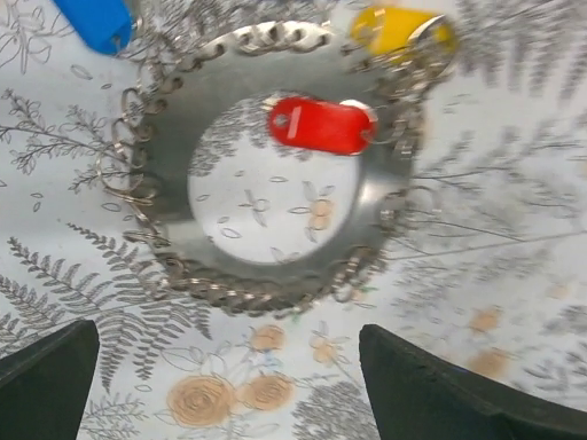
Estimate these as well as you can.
After rotating the photo 90 degrees counterclockwise, is the red key at pixel <320, 123> lower or higher than the blue key at pixel <96, 20>?
(A) lower (B) higher
B
Which way does the blue key at pixel <96, 20> slide in the picture if it's pulled away from the yellow key at pixel <400, 28>, left or right?
(A) right (B) left
B
If you index the photo as a matrix with rows counted from the top, does the blue key at pixel <96, 20> sit in an earlier row than the red key at pixel <320, 123>?
(A) yes (B) no
A
Cutting away the image from the bottom up, is the red key at pixel <320, 123> gone before the yellow key at pixel <400, 28>?
(A) yes (B) no
A
